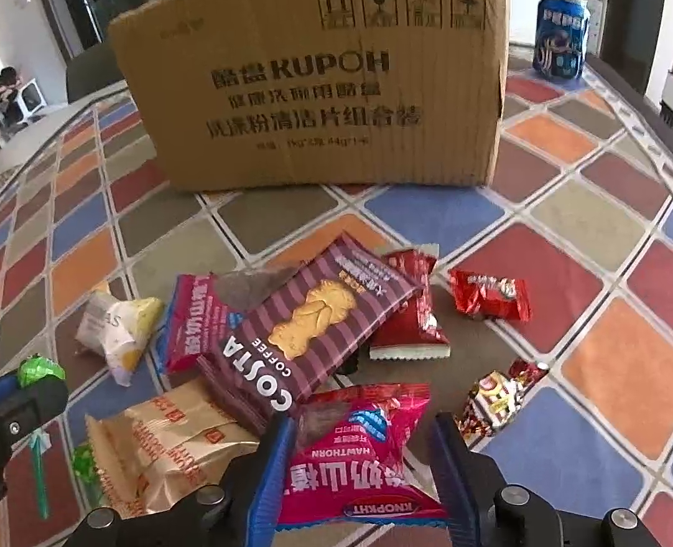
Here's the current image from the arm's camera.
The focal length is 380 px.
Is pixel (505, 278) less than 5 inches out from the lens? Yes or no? No.
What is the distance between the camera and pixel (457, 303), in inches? Roughly 6.4 inches.
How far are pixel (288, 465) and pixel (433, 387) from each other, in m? Roughly 0.084 meters.
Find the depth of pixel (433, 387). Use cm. Roughly 15.5 centimeters.
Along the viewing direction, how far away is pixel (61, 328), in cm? Roughly 21.8 centimeters.
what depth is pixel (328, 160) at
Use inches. Roughly 9.2 inches.
